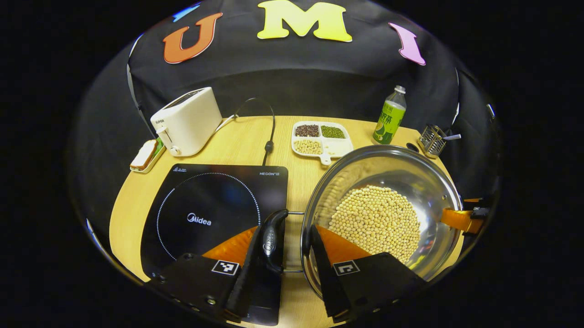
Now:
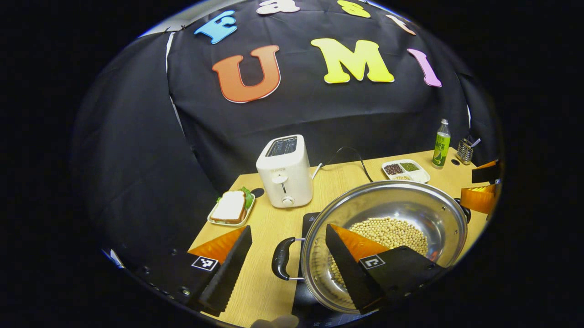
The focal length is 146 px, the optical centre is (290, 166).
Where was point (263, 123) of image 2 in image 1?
[192, 78]
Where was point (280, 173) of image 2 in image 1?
[162, 124]
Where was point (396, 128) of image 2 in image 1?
[340, 89]
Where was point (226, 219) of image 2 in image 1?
[137, 166]
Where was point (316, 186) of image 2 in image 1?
[216, 137]
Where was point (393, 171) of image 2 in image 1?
[306, 133]
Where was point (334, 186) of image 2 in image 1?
[228, 140]
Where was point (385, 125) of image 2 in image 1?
[324, 84]
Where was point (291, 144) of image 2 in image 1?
[191, 97]
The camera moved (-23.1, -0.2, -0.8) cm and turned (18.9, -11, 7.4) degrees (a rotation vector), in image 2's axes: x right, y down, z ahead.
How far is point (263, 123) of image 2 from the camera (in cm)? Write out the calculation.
Match in image 1: (192, 78)
Lens distortion: too large to triangulate
Depth ≈ 55.1 cm
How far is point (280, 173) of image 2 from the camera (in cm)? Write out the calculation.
Match in image 1: (162, 124)
Lens distortion: too large to triangulate
Depth ≈ 31.3 cm
